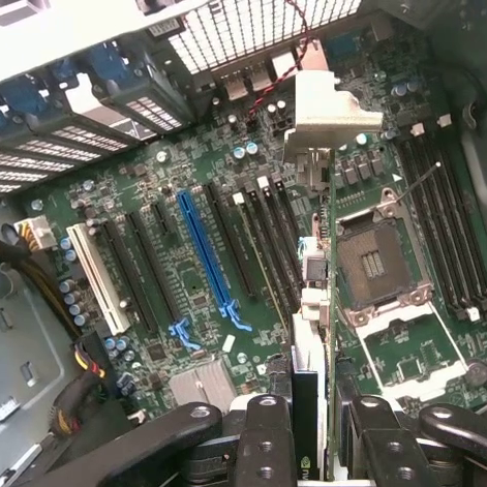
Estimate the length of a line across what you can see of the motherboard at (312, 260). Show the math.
Physical size ≈ 30.3 cm
Endpoints: (107, 348), (472, 193)
Size in pixels = √((472 - 107)² + (348 - 193)²) = 397 px
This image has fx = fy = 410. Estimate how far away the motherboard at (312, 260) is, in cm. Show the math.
Depth = focal length · physical size / size in pixels = 410 · 30.3 / 397 = 31.3 cm
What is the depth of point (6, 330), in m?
0.253
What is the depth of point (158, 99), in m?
0.217
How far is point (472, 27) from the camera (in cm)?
24.5
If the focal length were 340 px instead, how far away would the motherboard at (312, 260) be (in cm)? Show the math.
Depth = focal length · physical size / size in pixels = 340 · 30.3 / 397 = 25.9 cm
